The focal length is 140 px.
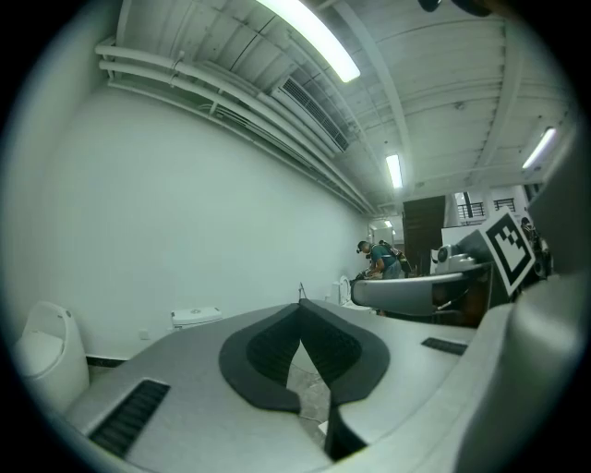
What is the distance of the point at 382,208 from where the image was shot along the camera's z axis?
393.2 centimetres

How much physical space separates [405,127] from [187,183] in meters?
2.507

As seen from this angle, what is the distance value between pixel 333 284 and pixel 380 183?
8.813 ft

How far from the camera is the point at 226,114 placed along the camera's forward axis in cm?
112.6

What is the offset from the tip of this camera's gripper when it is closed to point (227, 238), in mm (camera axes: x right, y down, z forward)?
(-676, -25, 1150)

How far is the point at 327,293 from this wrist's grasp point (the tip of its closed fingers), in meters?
2.590

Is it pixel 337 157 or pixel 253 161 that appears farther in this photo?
pixel 337 157

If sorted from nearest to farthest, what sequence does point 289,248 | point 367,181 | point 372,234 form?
1. point 289,248
2. point 367,181
3. point 372,234

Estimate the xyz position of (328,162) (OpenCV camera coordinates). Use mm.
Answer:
(467, -1108, 1927)

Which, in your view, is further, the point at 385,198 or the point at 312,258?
the point at 385,198

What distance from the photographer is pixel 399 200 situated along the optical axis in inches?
132.13

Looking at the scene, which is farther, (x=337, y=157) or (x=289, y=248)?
(x=337, y=157)

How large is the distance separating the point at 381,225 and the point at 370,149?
4.023m

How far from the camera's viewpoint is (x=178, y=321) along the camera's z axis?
23.16 inches

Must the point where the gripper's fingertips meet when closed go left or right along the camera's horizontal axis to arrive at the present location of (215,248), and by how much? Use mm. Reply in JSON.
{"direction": "left", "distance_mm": 752}

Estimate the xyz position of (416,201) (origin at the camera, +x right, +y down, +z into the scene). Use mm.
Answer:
(3600, -1024, 3381)

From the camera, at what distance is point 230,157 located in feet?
4.293

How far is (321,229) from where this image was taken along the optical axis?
2.485 meters

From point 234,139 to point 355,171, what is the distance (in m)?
2.398

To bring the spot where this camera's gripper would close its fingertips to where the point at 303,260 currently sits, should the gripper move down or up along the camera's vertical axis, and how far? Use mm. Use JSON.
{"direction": "down", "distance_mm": 319}

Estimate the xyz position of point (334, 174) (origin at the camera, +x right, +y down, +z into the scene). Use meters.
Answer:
(0.663, -1.091, 2.302)

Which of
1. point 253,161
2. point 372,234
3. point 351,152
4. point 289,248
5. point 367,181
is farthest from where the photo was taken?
point 372,234

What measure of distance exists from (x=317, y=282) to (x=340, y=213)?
5.504 ft

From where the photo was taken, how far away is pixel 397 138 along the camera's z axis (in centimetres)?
159.1

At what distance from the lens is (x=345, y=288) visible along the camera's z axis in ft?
6.689

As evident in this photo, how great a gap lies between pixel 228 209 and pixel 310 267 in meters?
1.458

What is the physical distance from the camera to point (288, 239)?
6.094 ft
